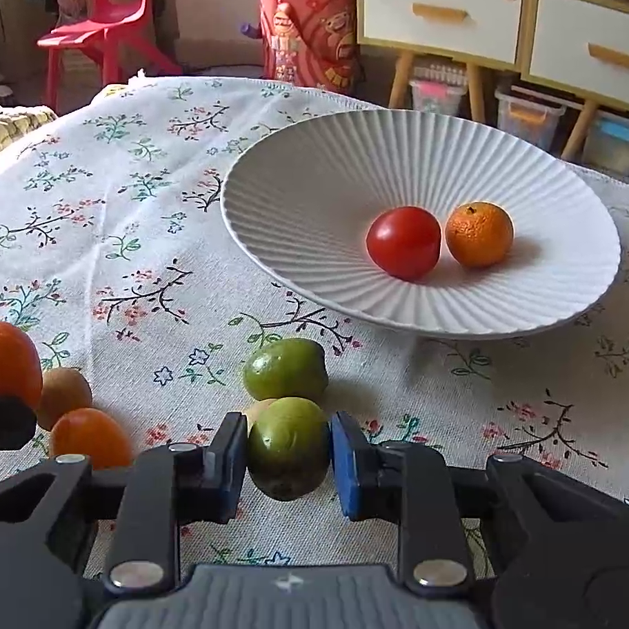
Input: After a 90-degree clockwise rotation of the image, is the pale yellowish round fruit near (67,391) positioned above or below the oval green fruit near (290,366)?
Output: above
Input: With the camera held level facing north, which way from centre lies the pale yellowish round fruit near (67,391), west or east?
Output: west
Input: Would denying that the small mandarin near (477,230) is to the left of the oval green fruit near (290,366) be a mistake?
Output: no
